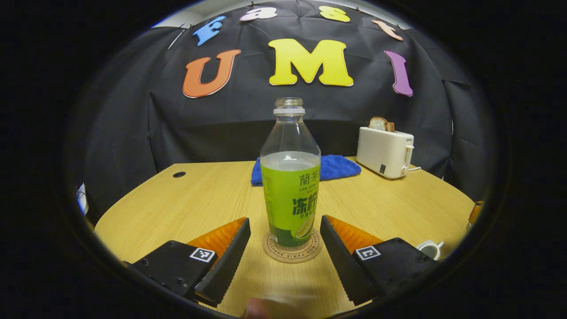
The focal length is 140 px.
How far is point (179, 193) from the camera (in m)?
0.308
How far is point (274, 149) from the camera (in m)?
0.124
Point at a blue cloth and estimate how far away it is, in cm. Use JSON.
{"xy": [339, 167], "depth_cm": 40.3}
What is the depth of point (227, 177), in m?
0.429
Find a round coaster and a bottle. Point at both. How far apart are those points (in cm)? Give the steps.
Round coaster: pixel (290, 255), depth ≈ 15.2 cm
Bottle: pixel (290, 152), depth ≈ 12.0 cm
Difference in the image plane ≈ 15.2 cm
Depth difference = 15.2 - 12.0 = 3.2 cm
Straight-line distance = sqrt(difference in the image plane^2 + depth difference^2) = sqrt(15.2^2 + 3.2^2) = 15.5 cm
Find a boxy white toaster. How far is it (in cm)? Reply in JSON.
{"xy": [384, 146], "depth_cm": 33.7}
